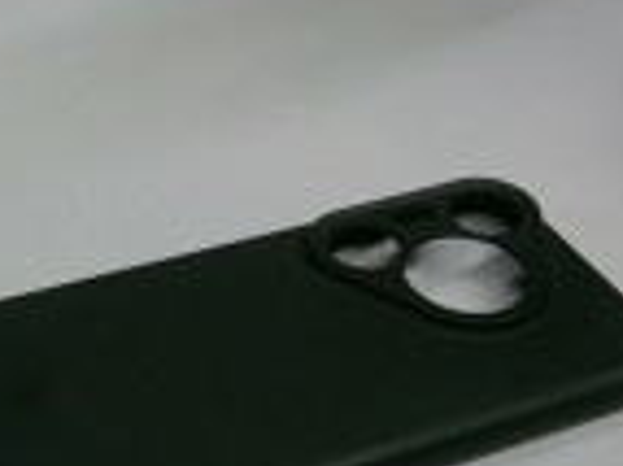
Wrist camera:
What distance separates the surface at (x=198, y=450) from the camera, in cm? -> Maybe 18.3 cm.
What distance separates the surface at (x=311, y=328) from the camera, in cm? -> Maybe 21.3 cm.
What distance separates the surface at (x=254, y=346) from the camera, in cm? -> Maybe 20.8 cm.
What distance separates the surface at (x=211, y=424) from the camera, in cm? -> Maybe 18.9 cm.
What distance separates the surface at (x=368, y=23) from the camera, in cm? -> Maybe 35.9 cm.
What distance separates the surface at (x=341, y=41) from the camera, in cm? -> Maybe 34.6 cm.
